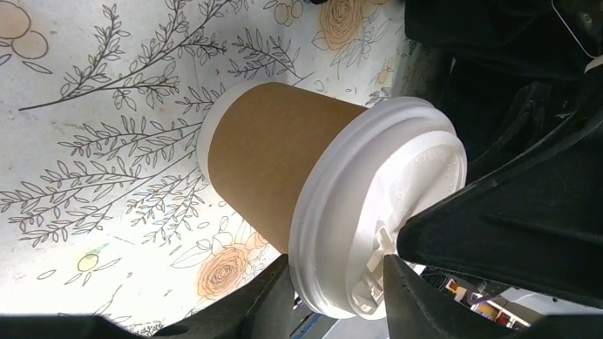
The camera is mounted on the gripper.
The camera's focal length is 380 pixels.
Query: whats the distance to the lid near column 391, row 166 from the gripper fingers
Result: approximately 4.4 centimeters
